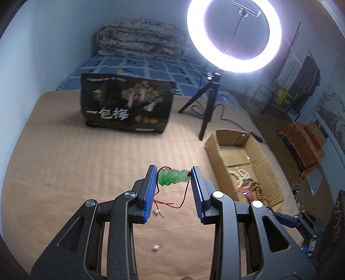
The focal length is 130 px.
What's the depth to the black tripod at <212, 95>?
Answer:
About 35.5 centimeters from the camera.
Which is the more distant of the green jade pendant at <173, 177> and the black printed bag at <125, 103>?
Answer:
I think the black printed bag.
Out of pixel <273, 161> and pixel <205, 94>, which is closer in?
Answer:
Pixel <273, 161> is closest.
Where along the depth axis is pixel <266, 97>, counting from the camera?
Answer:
The camera is 154.3 centimeters from pixel <266, 97>.
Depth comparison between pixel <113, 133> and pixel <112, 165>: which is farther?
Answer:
I'd go with pixel <113, 133>.
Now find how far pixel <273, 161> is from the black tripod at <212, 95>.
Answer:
Around 38.6 centimeters.
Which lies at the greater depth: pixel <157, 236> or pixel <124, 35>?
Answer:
Pixel <124, 35>, by depth.
